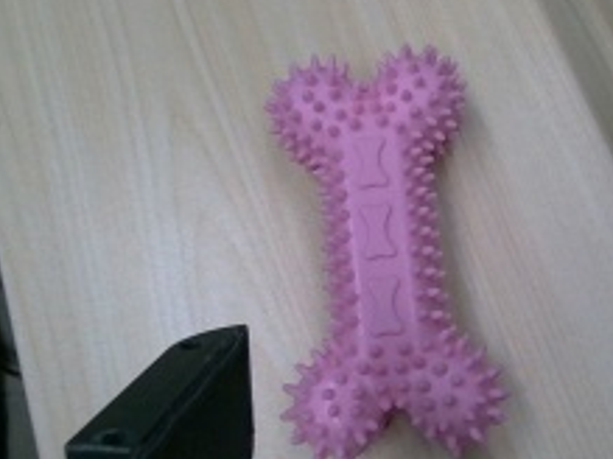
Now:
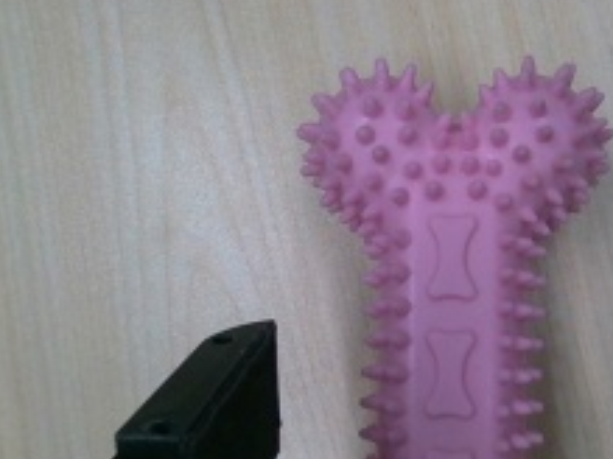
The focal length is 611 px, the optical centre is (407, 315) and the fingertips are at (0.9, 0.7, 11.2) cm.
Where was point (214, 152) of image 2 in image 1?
[206, 143]
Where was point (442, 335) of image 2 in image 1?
[368, 209]
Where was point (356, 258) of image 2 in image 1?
[312, 199]
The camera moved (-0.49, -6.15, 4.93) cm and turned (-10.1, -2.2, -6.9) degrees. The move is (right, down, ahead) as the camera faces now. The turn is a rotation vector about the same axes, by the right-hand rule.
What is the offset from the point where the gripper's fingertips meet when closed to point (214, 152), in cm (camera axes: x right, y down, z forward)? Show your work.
Same point in image 1: (206, 143)
Lens distortion: small
With the camera's turn undone = (206, 143) rotated by (10.1, 2.2, 6.9) degrees = (248, -1)
Disparity in y = -1 - 152 = -153 px
Pixels from centre = -1 - 315 = -316 px
Depth = (focal length * move down - pixels from centre * move ahead) / disparity = (611 * (-6.15) - (-316) * 4.93) / (-153) = (-3757.65 - (-1557.88)) / (-153) = -2199.77 / (-153) = 14.4 cm
Right of the camera = (x - centre x) * depth / focal length = (214 - 407) * 14.4 / 611 = -4.5 cm
Down from the camera = (y - centre y) * depth / focal length = (152 - 315) * 14.4 / 611 = -3.8 cm
From the fingertips = (right, down, depth) - fingertips = (-4.5, -3.8, 14.4) - (0.9, 0.7, 11.2) = (-5.4, -4.5, 3.2) cm
If I closed now, would that point be between the fingertips? no
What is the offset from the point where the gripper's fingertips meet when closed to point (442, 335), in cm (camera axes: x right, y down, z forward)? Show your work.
Same point in image 1: (368, 209)
Lens distortion: small
With the camera's turn undone = (368, 209) rotated by (10.1, 2.2, 6.9) degrees = (411, 91)
Disparity in y = 91 - 335 = -244 px
Pixels from centre = 91 - 315 = -224 px
Depth = (focal length * move down - pixels from centre * move ahead) / disparity = (611 * (-6.15) - (-224) * 4.93) / (-244) = (-3757.65 - (-1104.32)) / (-244) = -2653.33 / (-244) = 10.9 cm
Right of the camera = (x - centre x) * depth / focal length = (442 - 407) * 10.9 / 611 = 0.6 cm
Down from the camera = (y - centre y) * depth / focal length = (335 - 315) * 10.9 / 611 = 0.4 cm
From the fingertips = (right, down, depth) - fingertips = (0.6, 0.4, 10.9) - (0.9, 0.7, 11.2) = (-0.3, -0.3, -0.3) cm
If I closed now, would that point be between the fingertips? yes
